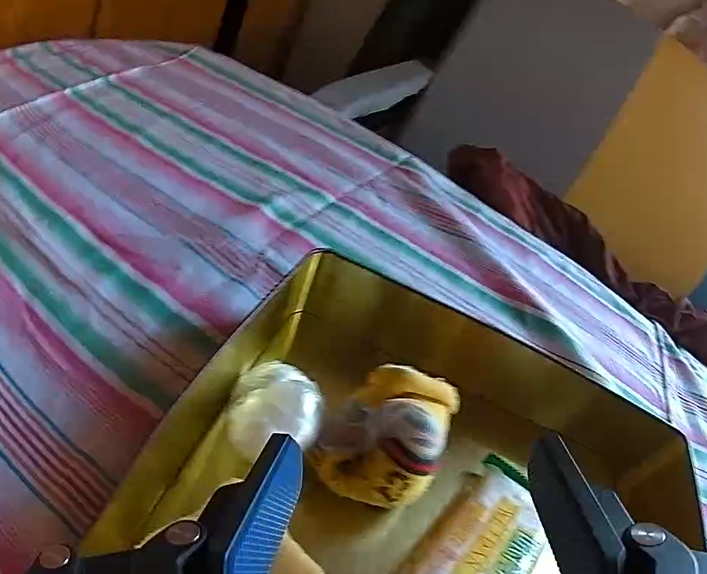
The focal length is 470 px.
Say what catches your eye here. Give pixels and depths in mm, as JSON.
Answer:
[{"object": "small white plastic ball", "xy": [278, 403], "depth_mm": 189}]

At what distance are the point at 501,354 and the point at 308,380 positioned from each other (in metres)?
0.120

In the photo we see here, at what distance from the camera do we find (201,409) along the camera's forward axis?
188 millimetres

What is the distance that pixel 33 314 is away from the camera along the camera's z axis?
0.719 ft

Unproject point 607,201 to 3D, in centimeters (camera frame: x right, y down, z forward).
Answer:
(52.3, -18.7, 85.5)

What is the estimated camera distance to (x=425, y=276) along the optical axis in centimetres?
35.5

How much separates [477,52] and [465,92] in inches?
3.68

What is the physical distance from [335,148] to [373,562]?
1.266ft

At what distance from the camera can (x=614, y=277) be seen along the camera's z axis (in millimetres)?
506

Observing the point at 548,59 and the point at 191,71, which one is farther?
the point at 548,59

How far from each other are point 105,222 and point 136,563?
279mm

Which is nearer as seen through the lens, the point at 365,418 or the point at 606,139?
the point at 365,418

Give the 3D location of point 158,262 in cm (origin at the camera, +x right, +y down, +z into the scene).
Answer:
(-12.6, -1.7, 28.0)

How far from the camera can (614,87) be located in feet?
2.548

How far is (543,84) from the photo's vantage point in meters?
0.831

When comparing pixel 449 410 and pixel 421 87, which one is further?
pixel 421 87

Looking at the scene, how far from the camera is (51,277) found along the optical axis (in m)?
0.241

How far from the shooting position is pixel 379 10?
1129 mm
